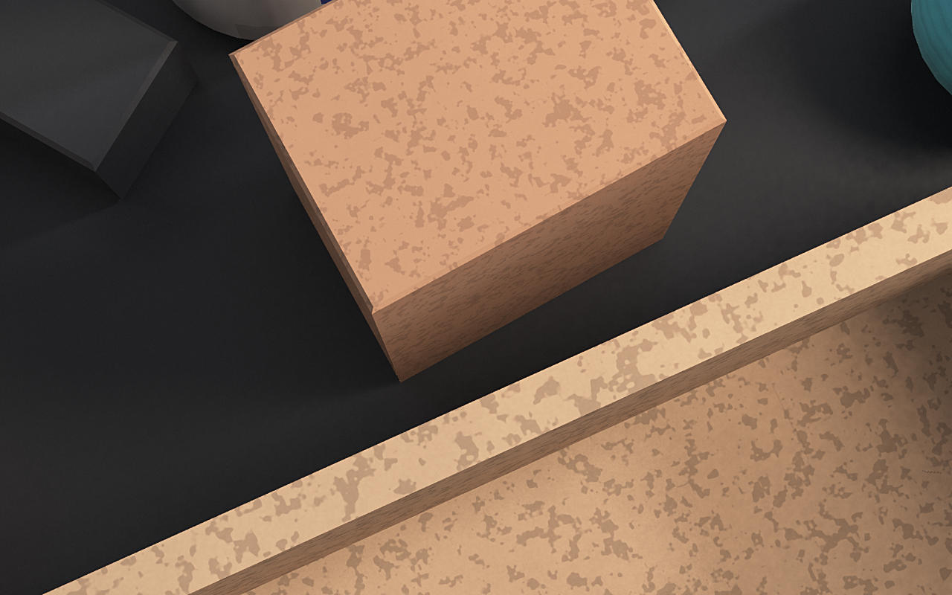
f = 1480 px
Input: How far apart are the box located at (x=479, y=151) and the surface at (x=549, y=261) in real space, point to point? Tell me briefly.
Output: Straight line: 2 in.
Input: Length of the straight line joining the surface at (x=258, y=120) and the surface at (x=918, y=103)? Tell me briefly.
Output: Straight line: 6 in.
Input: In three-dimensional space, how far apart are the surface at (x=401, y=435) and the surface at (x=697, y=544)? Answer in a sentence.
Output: I get 4 in.
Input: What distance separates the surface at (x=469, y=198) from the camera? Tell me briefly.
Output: 10 in, roughly.
